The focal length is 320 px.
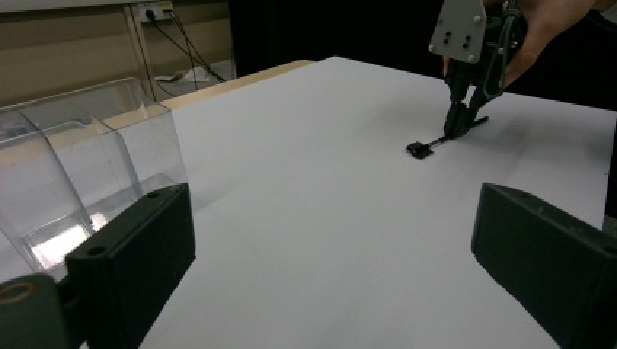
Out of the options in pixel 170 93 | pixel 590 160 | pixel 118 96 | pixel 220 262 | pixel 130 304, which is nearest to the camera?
pixel 130 304

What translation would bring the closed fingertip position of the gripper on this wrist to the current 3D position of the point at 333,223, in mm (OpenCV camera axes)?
(13, 35, 161)

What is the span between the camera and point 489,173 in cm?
33.9

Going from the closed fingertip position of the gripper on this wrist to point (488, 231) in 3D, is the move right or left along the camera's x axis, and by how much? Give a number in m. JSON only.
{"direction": "right", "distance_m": 0.042}

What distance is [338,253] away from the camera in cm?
24.6

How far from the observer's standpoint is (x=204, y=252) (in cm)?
24.6

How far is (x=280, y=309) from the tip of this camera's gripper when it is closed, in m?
0.13

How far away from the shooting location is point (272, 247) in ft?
0.82

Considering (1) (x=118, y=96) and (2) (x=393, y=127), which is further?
(2) (x=393, y=127)

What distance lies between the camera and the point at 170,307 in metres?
0.21

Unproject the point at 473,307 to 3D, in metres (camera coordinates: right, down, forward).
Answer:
(0.110, 0.088, 0.208)

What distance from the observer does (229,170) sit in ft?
1.11

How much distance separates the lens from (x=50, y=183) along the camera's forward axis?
20.6 centimetres

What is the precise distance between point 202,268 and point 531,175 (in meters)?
0.34

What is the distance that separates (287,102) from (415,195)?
0.27m

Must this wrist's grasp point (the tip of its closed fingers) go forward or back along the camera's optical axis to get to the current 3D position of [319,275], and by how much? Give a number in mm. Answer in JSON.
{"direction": "forward", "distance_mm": 115}

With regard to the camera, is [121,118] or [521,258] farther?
[121,118]

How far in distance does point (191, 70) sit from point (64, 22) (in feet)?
1.97

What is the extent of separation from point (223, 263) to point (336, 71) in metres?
0.49

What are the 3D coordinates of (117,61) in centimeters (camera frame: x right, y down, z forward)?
(-86.6, -51.2, 142.4)

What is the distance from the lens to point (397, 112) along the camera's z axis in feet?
1.53

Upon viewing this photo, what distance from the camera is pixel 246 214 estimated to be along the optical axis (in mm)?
282

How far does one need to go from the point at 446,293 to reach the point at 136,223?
0.694 feet

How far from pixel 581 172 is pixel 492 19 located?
19.5 cm

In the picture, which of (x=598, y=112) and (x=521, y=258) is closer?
(x=521, y=258)

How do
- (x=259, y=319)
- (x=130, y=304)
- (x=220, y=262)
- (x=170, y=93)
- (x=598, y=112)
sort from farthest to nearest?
(x=170, y=93), (x=598, y=112), (x=220, y=262), (x=259, y=319), (x=130, y=304)

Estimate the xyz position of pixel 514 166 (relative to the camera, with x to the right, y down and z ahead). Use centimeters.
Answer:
(23.1, -0.9, 35.1)
